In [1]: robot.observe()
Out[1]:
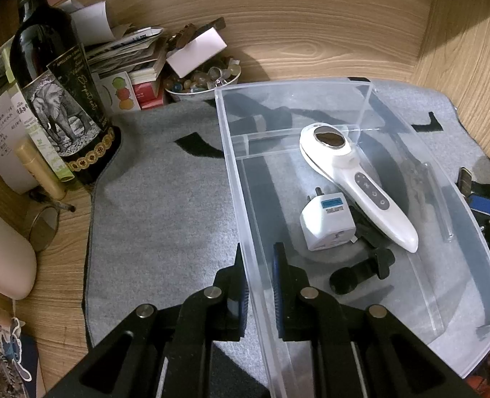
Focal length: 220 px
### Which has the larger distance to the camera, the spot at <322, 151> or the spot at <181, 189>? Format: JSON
{"estimate": "spot at <181, 189>"}

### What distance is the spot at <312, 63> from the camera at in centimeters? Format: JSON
{"estimate_cm": 32.9}

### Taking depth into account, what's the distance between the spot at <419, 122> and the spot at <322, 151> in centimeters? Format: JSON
{"estimate_cm": 24.8}

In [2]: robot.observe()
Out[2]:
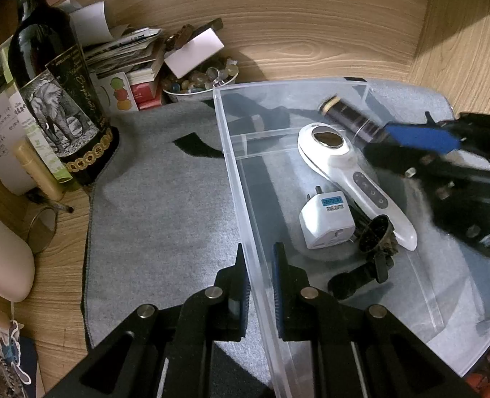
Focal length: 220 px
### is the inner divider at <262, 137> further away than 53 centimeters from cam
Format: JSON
{"estimate": false}

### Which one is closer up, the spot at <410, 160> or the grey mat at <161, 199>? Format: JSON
{"estimate": "spot at <410, 160>"}

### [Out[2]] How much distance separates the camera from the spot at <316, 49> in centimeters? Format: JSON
{"estimate_cm": 31.1}

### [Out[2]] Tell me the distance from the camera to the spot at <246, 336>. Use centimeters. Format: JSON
{"estimate_cm": 13.3}

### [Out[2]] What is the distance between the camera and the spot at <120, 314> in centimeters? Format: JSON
{"estimate_cm": 14.2}

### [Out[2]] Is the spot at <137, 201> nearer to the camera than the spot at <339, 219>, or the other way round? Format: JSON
{"estimate": "spot at <339, 219>"}

